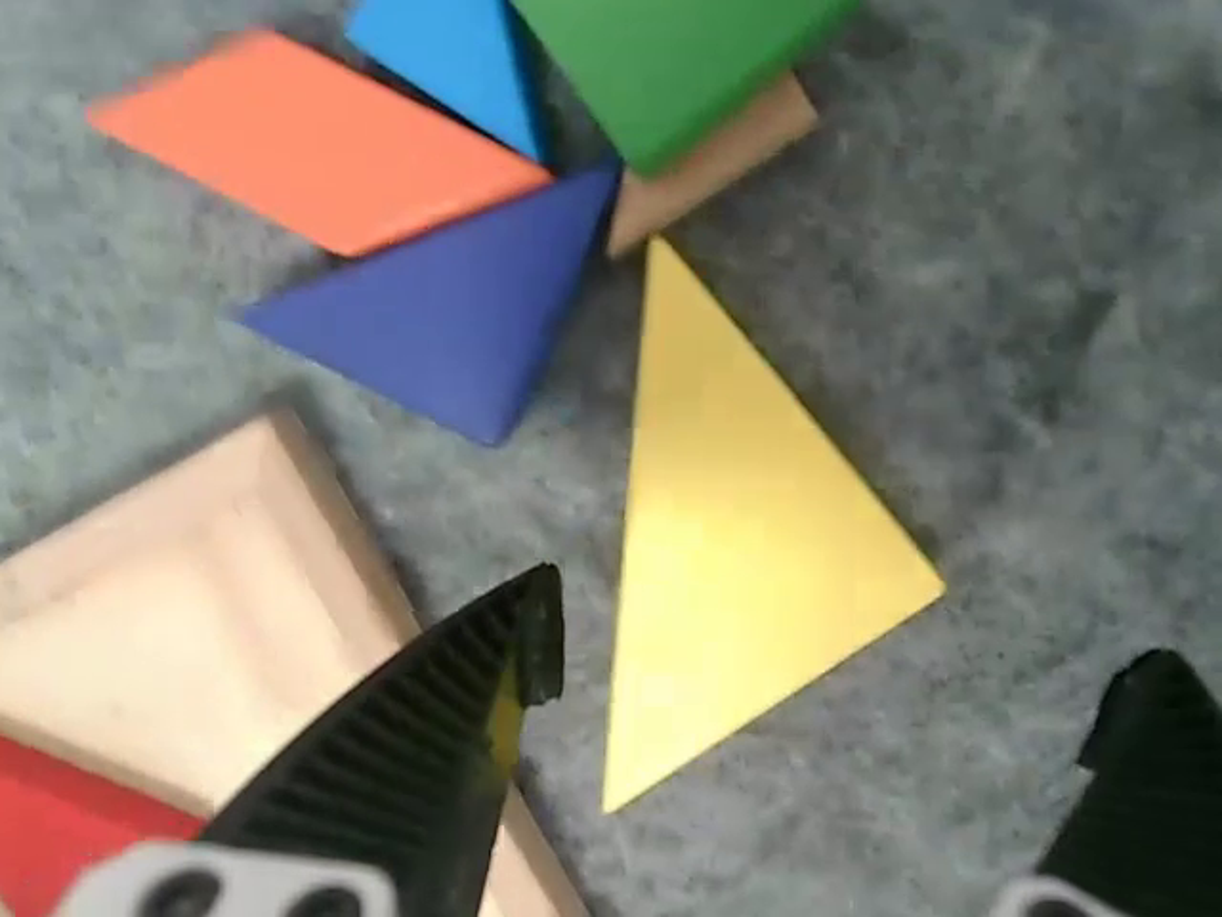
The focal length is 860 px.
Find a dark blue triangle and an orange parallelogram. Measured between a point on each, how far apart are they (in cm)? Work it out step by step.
Dark blue triangle: pixel (461, 308), depth ≈ 13.1 cm
Orange parallelogram: pixel (316, 144), depth ≈ 12.9 cm
Difference across the image ≈ 3.2 cm
Depth difference = 13.1 - 12.9 = 0.2 cm
Distance = √(difference across the image² + depth difference²) = √(3.2² + 0.2²) = 3.2 cm
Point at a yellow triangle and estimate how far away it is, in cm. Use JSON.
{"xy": [736, 537], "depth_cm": 13.0}
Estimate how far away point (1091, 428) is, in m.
0.13
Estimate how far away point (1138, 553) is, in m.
0.13
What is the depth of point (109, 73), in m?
0.14
